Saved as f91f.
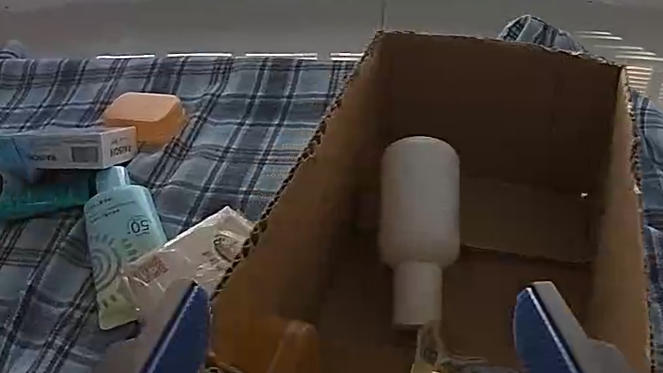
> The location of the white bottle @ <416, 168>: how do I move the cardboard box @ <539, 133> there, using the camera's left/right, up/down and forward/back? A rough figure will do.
Left: 7 cm; down: 2 cm; back: 3 cm.
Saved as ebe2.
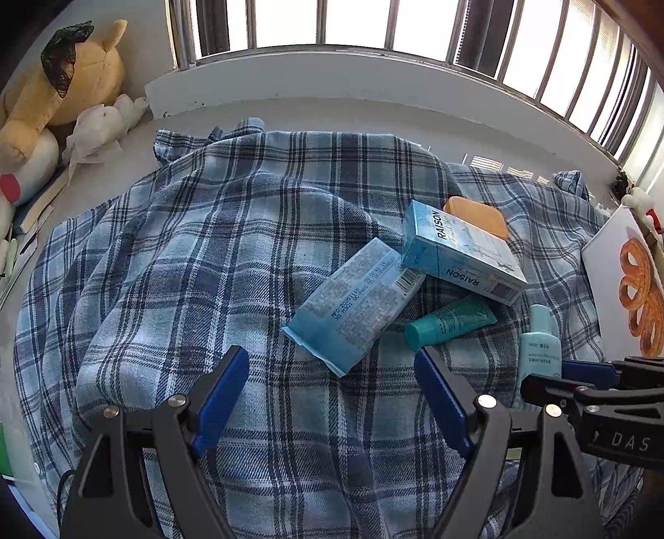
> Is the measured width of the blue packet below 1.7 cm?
No.
